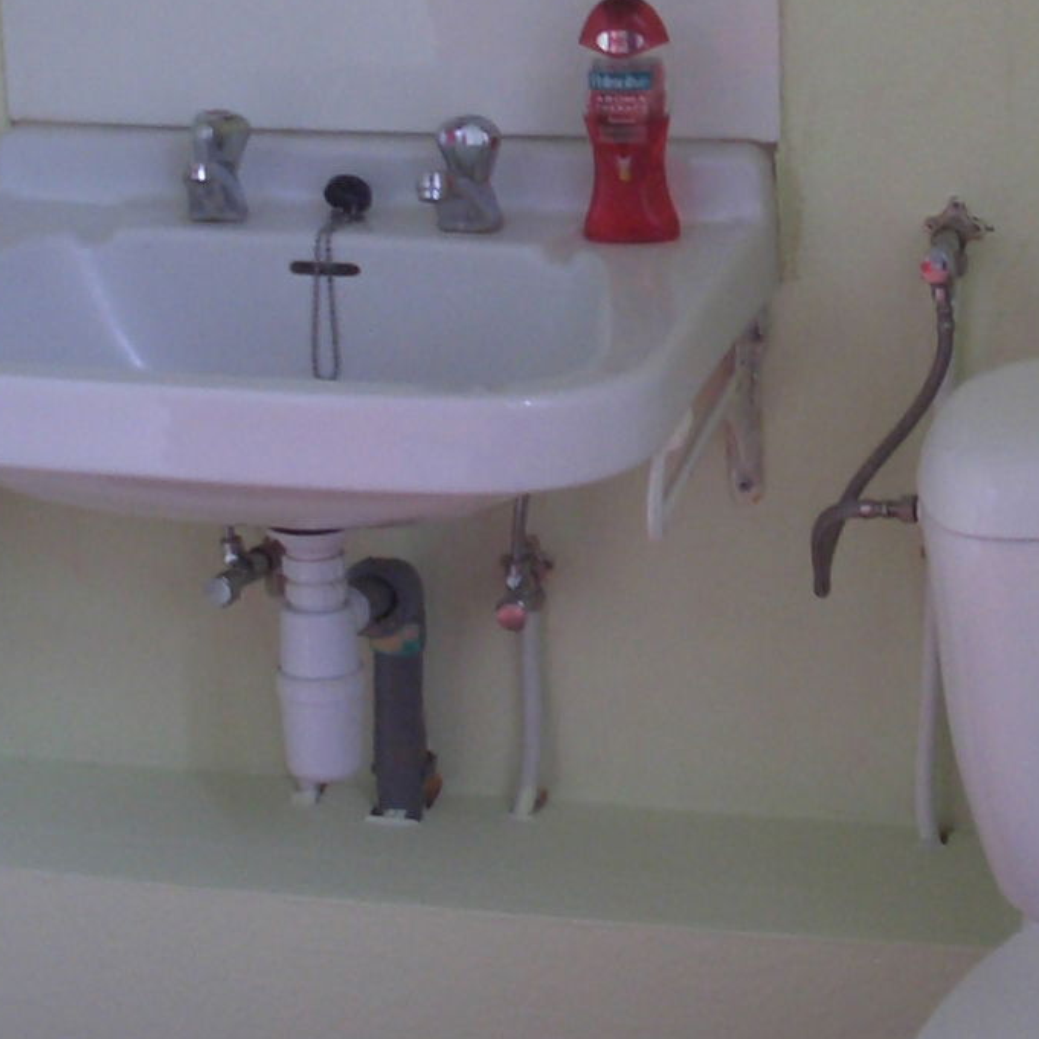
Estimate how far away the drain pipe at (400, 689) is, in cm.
265.2
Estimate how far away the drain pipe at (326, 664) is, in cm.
250.0
